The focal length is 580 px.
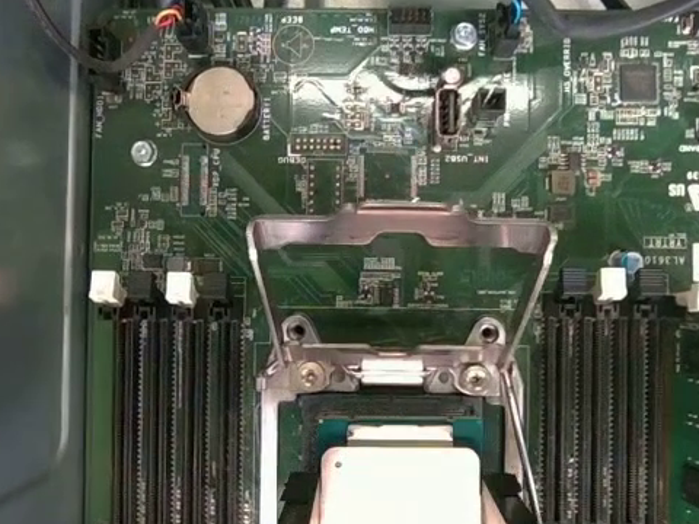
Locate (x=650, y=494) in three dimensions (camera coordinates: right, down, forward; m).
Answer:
(0.086, 0.066, 0.159)

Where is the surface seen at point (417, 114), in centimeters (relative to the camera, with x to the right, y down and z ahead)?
(2.0, -4.4, 17.1)

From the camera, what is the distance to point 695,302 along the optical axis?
0.478 feet

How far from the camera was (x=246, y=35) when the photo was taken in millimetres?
174

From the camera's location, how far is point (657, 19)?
16.1cm

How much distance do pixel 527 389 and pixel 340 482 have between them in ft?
0.195

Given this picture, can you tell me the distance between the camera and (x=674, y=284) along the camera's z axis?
0.165m

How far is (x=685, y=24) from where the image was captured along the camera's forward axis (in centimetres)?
16.8

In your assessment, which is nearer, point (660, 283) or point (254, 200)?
point (660, 283)

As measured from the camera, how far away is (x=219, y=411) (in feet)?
0.550

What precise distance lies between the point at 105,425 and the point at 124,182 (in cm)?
7.2

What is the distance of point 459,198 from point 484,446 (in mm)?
71

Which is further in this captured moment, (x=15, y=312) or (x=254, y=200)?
(x=254, y=200)

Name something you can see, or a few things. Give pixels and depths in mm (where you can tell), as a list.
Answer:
- cpu cover (401, 223)
- coin battery (222, 99): 168 mm
- thin wire locking lever (524, 459)

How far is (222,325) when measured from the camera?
0.550ft

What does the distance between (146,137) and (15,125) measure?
38 millimetres

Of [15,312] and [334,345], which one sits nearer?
[15,312]

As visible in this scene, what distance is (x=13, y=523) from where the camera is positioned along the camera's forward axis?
14.2cm
